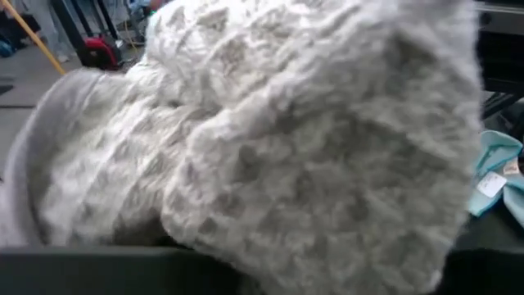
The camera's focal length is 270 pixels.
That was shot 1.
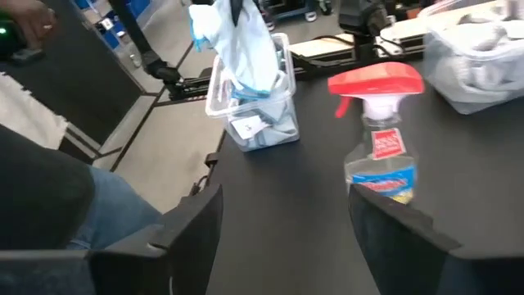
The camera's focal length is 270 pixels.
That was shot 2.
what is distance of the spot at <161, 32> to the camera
3.54 meters.
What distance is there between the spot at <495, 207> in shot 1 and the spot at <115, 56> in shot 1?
4.16 meters.
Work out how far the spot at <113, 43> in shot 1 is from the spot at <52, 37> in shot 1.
1.43 meters.
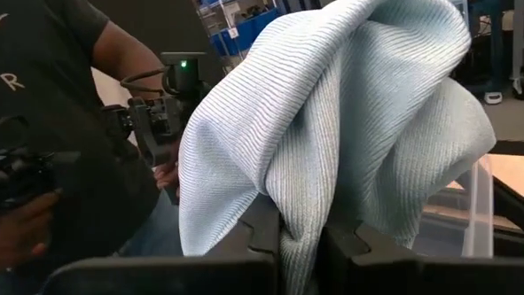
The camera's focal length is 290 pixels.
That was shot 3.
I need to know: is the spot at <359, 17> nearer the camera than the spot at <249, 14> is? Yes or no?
Yes.
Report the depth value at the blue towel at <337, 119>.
0.08 meters.
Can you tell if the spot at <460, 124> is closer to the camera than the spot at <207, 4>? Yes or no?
Yes.
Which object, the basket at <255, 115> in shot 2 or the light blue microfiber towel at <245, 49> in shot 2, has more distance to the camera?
The basket.
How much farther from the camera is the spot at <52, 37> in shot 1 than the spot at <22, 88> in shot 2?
2.24 meters.
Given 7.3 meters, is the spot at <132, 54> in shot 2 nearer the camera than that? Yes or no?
Yes.
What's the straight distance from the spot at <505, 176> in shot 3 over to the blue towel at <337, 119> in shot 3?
0.43 meters.
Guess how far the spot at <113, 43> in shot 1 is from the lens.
3.58 meters.
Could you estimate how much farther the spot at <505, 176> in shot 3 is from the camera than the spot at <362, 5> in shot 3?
0.30 meters.
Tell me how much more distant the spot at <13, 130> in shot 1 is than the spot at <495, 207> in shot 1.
2.05 meters.
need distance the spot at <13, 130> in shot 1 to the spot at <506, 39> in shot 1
3.60 meters.
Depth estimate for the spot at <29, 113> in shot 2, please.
1.84 meters.
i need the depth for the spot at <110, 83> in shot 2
2.52 meters.
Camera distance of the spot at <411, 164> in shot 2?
0.35 meters.
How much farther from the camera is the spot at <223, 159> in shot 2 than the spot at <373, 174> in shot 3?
0.56 meters.
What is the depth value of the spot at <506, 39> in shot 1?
0.12 meters.
